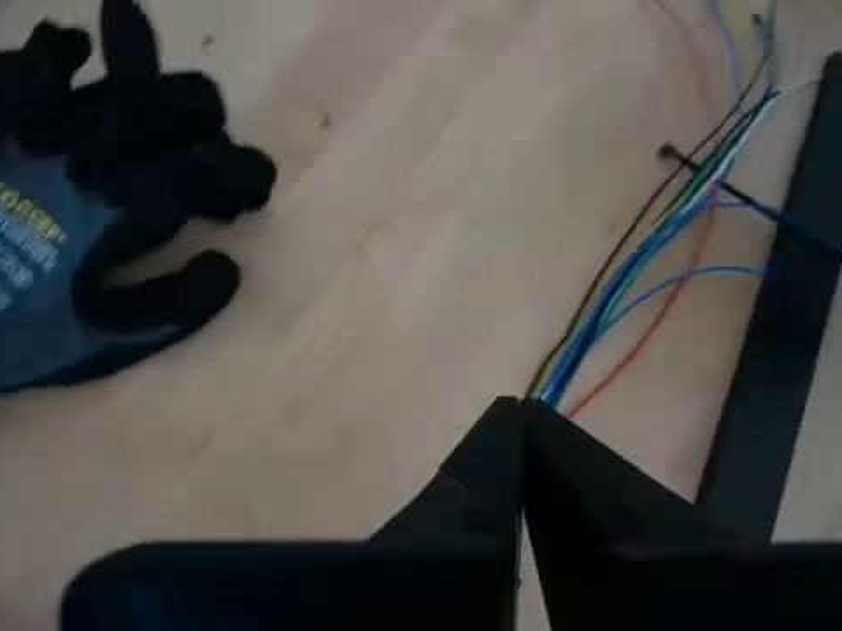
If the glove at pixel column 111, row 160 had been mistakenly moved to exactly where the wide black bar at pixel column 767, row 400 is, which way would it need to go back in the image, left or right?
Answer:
left
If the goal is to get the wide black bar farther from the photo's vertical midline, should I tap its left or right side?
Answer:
left
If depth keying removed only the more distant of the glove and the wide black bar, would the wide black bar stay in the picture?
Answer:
no
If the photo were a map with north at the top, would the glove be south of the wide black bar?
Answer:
no
